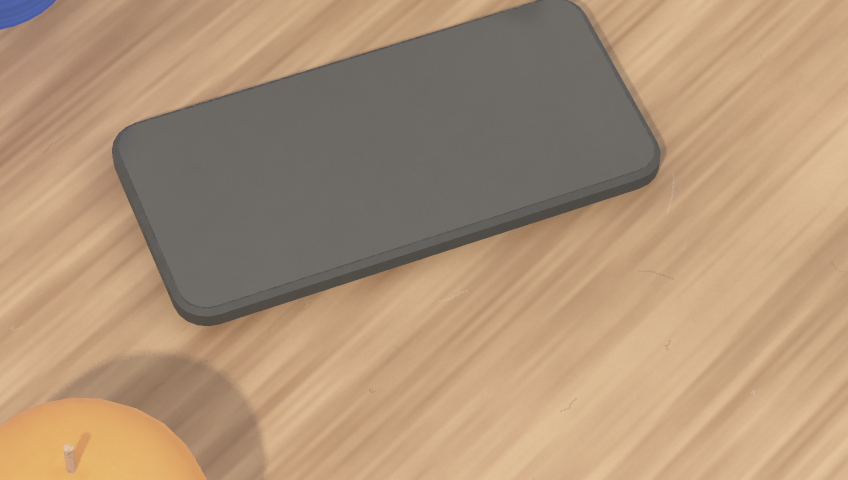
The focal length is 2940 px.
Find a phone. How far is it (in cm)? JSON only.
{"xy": [382, 160], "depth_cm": 86.3}
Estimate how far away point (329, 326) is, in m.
0.839
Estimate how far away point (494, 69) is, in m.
0.883
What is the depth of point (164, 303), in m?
0.842
